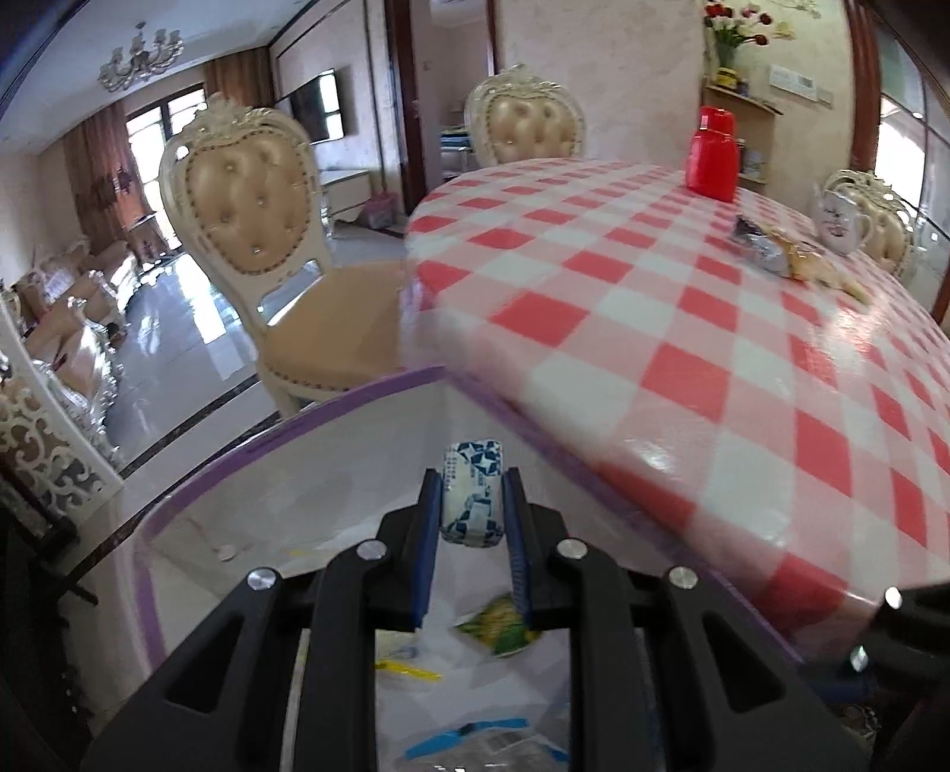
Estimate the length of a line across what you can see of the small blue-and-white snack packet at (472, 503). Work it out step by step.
True size ≈ 3.7 cm
Opposite edges: (472, 440), (472, 547)
Size in the image = 547 - 440 = 107 px
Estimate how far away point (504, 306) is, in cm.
26.7
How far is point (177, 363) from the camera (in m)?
1.60
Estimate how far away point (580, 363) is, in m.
0.22
